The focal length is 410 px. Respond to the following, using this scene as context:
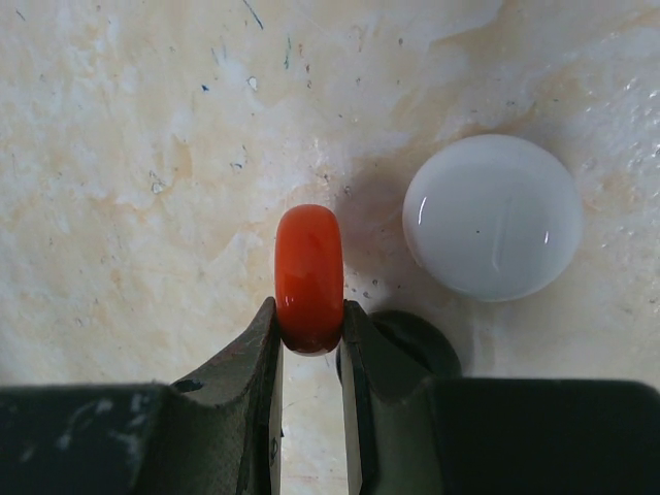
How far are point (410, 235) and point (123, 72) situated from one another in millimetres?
159

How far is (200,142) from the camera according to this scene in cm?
18.0

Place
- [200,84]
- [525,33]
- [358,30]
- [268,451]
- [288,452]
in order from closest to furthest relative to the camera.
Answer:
[268,451], [525,33], [358,30], [200,84], [288,452]

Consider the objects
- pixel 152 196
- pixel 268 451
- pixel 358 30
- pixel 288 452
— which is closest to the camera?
pixel 268 451

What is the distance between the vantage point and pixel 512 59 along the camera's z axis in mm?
111

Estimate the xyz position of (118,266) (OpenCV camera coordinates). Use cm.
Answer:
(-13.2, 1.0, 25.1)

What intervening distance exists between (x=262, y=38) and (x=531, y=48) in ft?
0.299

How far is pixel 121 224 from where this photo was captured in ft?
0.766

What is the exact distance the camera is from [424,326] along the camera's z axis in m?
0.150

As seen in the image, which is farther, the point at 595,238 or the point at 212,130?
the point at 212,130

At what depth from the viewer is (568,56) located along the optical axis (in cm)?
10.5

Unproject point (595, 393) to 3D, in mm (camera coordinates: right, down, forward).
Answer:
(22, 12, 33)

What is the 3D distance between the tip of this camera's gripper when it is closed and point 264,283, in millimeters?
50

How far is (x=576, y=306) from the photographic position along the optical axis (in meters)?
0.125

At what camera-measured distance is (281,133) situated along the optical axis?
157 mm

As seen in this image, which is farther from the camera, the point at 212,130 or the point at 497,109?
the point at 212,130

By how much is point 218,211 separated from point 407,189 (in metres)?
0.094

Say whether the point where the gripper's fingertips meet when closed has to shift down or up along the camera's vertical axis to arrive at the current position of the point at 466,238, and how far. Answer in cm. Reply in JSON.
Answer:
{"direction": "up", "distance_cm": 2.4}

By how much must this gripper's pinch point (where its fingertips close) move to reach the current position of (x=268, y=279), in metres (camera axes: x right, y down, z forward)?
(-0.025, -0.007, 0.040)

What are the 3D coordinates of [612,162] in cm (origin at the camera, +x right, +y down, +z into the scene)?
(7.6, -2.4, 10.8)

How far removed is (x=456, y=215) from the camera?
116mm

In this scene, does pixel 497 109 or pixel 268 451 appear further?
pixel 497 109

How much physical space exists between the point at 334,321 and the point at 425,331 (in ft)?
0.138

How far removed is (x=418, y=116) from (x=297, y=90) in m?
0.047

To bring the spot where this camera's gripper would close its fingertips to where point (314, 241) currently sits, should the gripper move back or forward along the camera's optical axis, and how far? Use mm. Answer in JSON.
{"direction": "back", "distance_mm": 27}

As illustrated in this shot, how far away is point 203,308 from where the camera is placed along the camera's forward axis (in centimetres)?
22.2

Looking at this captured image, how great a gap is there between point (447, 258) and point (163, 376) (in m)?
0.227
